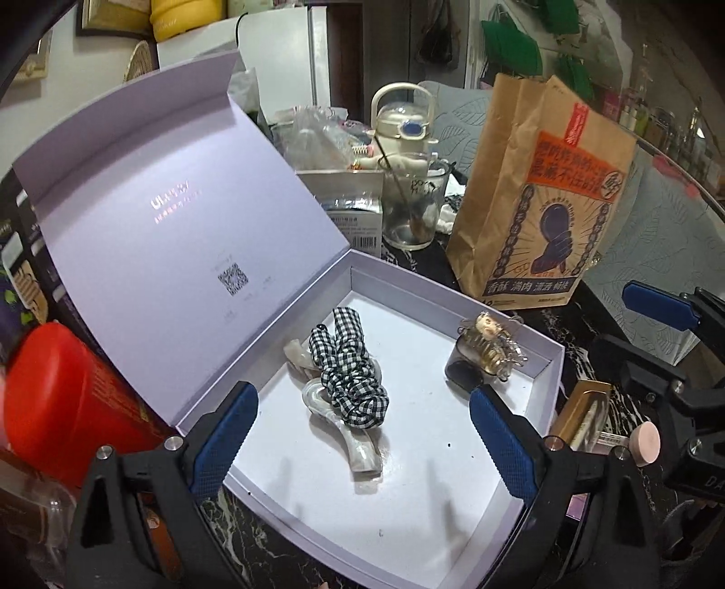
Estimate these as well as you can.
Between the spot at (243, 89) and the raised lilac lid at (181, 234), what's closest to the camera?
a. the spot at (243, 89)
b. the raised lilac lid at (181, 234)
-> b
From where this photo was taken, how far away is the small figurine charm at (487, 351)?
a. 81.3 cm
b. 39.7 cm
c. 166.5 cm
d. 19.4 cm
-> d
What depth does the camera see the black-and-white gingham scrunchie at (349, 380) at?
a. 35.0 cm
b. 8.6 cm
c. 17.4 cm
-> c
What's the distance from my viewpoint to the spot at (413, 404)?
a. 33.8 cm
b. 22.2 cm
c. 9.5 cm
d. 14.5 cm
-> b
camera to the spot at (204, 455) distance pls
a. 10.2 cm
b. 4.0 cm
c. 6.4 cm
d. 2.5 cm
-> c
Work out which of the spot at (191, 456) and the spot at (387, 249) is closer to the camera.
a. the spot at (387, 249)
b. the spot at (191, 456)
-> b
